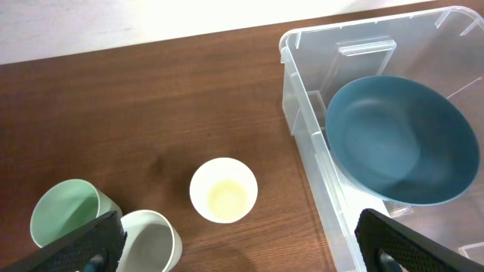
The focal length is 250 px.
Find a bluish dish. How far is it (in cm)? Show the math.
Pixel: (404, 146)
Endpoints: (371, 191), (432, 90)
Apparent size = sqrt((432 - 371)^2 + (191 - 90)^2) = 118 px
Real size ≈ 17.6 cm
Depth = focal length * real size / apparent size = 250 * 17.6 / 118 = 37.3 cm
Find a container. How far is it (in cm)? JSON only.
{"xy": [422, 45], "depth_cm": 38.2}
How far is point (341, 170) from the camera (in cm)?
35.9
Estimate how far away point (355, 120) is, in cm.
40.9
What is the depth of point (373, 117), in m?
0.41
